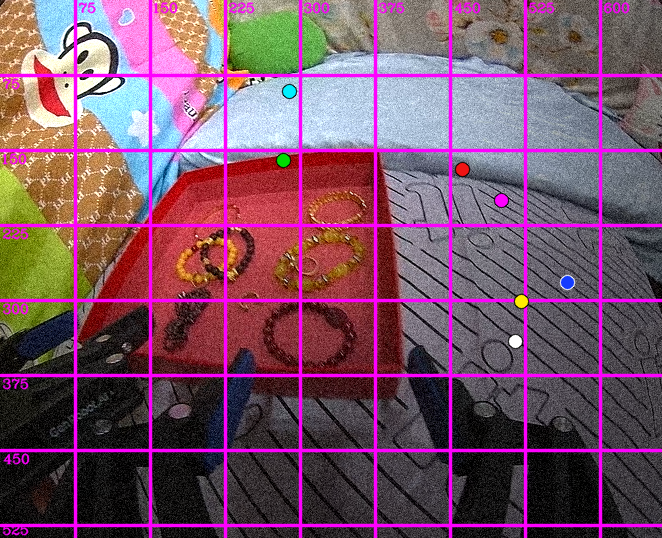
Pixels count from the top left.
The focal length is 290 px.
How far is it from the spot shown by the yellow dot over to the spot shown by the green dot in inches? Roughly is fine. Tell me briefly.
roughly 11 inches

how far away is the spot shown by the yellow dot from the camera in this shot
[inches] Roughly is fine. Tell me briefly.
Roughly 8 inches.

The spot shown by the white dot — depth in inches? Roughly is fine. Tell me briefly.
Somewhere near 7 inches.

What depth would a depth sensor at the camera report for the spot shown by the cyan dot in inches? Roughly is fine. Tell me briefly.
Somewhere near 22 inches.

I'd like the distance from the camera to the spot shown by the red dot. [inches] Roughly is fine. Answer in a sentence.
The depth is 12 inches.

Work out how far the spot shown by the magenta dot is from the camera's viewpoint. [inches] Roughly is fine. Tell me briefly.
11 inches.

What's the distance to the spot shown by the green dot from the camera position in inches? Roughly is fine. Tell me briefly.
Close to 12 inches.

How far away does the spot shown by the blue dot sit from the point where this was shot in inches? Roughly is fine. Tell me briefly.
About 8 inches from the camera.

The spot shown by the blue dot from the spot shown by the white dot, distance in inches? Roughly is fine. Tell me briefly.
4 inches or so.

